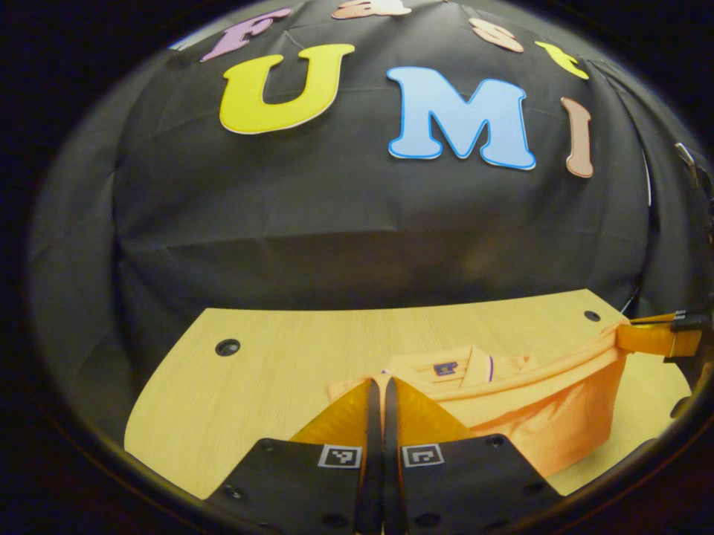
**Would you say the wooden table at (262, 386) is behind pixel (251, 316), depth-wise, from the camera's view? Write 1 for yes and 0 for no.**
0

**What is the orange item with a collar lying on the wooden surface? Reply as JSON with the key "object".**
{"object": "shirt"}

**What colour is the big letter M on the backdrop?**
Light blue

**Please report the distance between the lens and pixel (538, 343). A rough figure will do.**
348 mm.

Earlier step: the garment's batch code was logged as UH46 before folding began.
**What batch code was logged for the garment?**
UH46

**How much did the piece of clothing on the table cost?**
The photo doesn't show what the clothing cost, so I can't tell.

